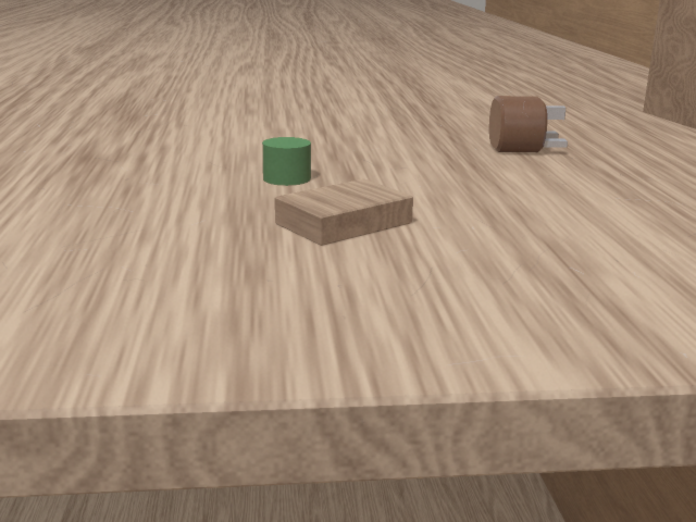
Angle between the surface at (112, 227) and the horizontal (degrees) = 0 deg
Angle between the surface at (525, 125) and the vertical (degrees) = 8 deg
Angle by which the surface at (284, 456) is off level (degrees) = 90 deg
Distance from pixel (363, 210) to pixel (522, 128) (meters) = 0.182 meters
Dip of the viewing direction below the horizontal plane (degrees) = 22 deg
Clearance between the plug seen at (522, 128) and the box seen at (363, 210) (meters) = 0.136 meters
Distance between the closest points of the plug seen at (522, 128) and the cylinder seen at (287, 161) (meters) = 0.129 meters
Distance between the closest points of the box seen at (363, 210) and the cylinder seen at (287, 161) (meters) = 0.048 meters
